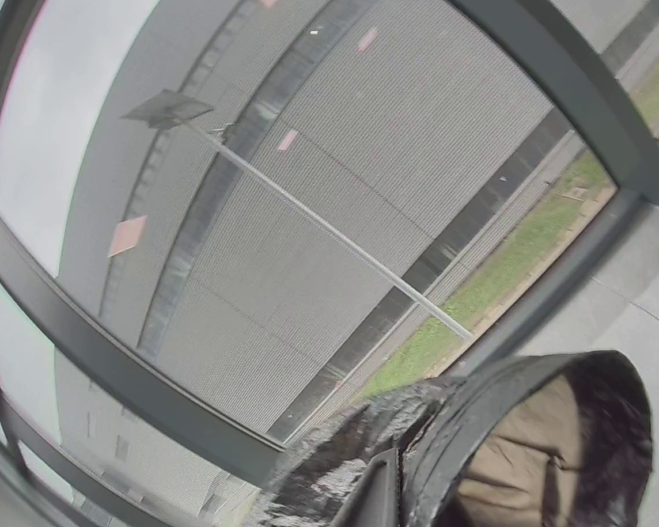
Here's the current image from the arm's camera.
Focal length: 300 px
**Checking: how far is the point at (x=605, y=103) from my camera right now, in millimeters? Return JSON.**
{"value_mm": 403}

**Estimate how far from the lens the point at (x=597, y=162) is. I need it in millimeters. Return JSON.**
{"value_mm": 560}

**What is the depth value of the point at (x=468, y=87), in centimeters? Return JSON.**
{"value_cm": 62.7}

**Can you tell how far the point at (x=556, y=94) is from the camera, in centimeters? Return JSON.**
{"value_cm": 51.3}

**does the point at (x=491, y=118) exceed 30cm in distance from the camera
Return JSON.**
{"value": true}

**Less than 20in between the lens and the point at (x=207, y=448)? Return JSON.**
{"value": false}

